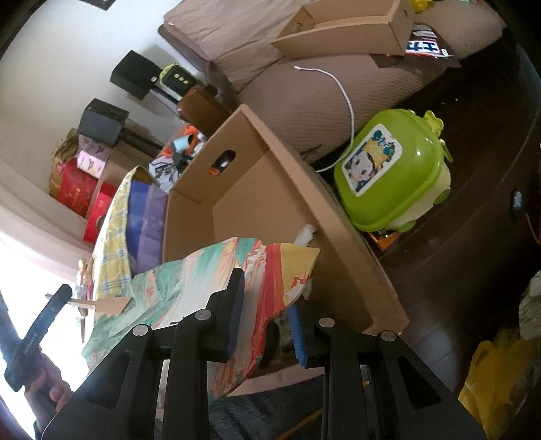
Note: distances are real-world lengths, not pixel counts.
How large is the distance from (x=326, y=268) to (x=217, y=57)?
759 millimetres

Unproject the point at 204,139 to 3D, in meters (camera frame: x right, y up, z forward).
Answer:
(-0.178, 0.246, 0.551)

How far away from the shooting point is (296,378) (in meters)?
0.099

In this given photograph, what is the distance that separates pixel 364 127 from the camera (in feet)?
1.226

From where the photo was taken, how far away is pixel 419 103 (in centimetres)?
33.9

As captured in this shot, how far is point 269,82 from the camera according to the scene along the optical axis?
50.4cm

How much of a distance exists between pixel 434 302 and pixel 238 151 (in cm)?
62.5

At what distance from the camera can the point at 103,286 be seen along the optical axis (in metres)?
0.203

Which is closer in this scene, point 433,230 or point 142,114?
point 433,230

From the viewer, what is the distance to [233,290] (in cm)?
9.6

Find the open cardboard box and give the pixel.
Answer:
(338,257)

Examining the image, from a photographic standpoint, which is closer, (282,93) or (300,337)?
(300,337)

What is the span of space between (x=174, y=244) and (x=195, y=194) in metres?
0.147

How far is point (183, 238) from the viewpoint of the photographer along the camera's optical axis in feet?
1.143

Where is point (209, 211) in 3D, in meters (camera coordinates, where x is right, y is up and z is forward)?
(-0.126, 0.030, 0.460)

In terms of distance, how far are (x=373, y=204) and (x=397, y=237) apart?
260mm

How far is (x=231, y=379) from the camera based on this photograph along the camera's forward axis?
77 millimetres

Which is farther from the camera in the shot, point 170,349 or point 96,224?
point 96,224
